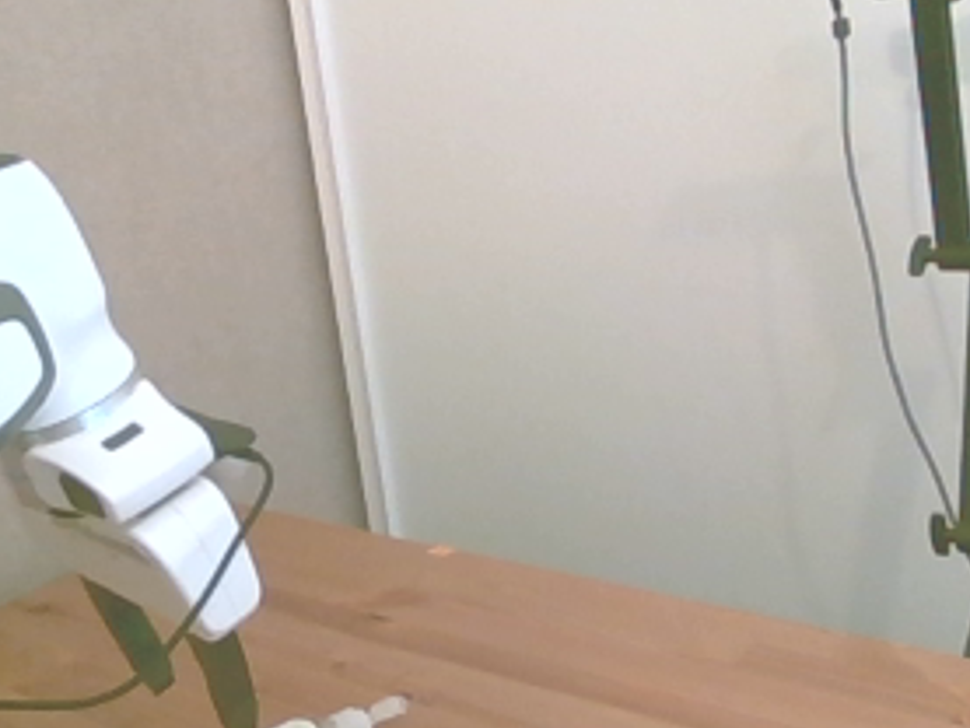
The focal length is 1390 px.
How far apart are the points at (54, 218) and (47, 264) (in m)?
0.024
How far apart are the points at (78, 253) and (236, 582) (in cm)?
18.5
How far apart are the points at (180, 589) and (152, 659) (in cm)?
17.6
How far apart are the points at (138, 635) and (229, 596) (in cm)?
15.8
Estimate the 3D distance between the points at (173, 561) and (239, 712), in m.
0.141
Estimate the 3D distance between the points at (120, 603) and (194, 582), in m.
0.154
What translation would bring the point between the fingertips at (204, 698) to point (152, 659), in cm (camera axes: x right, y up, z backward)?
-3.5, 1.9, -2.0
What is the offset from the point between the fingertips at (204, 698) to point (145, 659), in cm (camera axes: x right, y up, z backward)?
-3.9, 1.9, -1.6
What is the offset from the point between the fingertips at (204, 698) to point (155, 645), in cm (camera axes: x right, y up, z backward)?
-3.3, 2.7, -2.0
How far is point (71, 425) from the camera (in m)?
0.699
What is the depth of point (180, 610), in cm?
71.6
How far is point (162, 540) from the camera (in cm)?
68.3
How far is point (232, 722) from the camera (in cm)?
78.0
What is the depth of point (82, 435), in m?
0.702
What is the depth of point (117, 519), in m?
0.676
